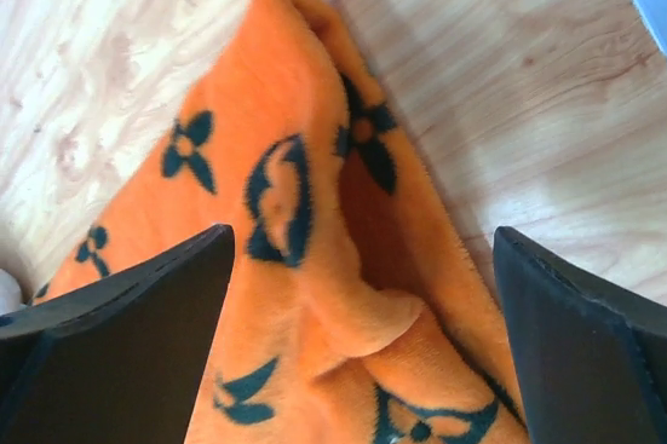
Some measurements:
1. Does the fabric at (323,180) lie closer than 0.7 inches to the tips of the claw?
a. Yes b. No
b
